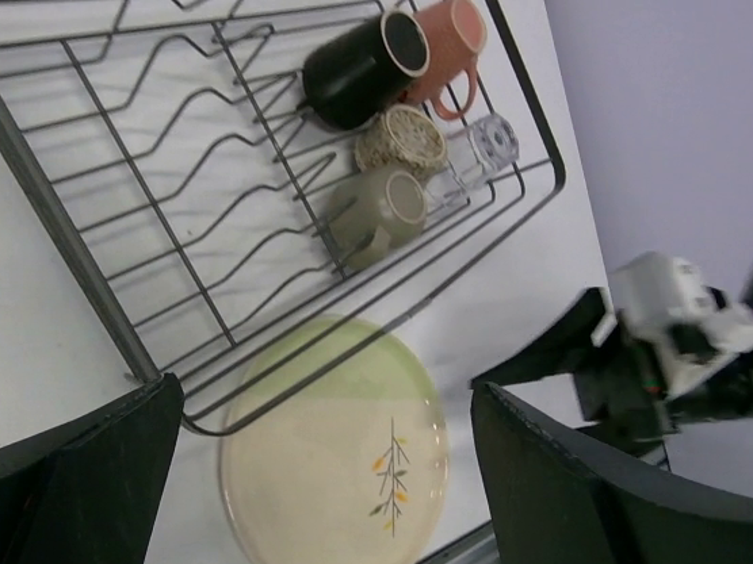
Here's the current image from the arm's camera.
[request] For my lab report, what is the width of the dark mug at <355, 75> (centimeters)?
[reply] I'd say 6 centimeters.
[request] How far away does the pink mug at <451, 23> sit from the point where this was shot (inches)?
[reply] Its depth is about 16 inches.
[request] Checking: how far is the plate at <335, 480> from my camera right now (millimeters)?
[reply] The depth is 397 millimeters.
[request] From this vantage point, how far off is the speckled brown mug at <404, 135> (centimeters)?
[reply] Looks like 42 centimeters.
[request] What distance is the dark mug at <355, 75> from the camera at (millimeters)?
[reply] I'd estimate 379 millimeters.
